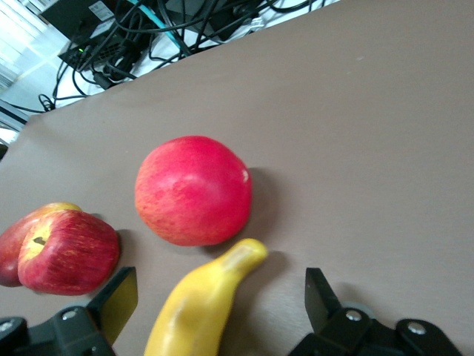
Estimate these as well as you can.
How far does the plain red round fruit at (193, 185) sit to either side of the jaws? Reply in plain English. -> From here, 1.6 centimetres to the left.
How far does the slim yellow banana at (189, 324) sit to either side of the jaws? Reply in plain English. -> From here, 1.6 centimetres to the left.
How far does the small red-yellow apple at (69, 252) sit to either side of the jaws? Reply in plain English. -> From here, 11.9 centimetres to the left.
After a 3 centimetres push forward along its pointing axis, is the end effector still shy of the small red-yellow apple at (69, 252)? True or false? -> true
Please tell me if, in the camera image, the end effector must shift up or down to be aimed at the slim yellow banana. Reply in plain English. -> The answer is down.
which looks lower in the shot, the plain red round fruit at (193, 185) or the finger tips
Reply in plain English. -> In the shot, the finger tips appear lower than the plain red round fruit at (193, 185).
